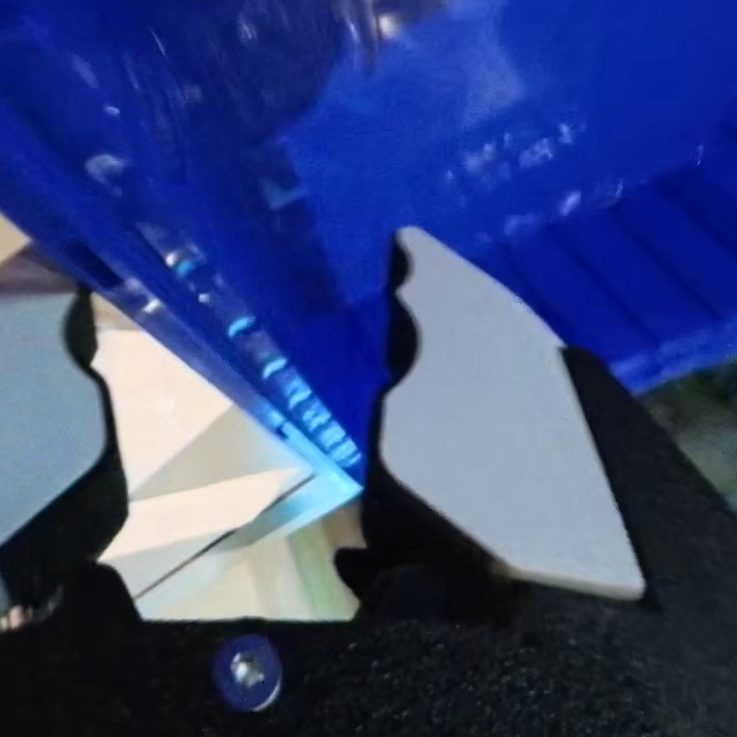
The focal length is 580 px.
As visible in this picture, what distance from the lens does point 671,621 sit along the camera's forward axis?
6.8 centimetres

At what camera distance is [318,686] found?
0.174 feet

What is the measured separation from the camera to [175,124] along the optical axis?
0.560 feet

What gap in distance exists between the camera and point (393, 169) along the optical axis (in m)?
0.25

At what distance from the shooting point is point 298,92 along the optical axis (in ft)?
0.61

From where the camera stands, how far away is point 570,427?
85mm

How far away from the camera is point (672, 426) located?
325.6 centimetres

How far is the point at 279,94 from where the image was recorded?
0.602 ft

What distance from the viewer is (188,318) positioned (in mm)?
116
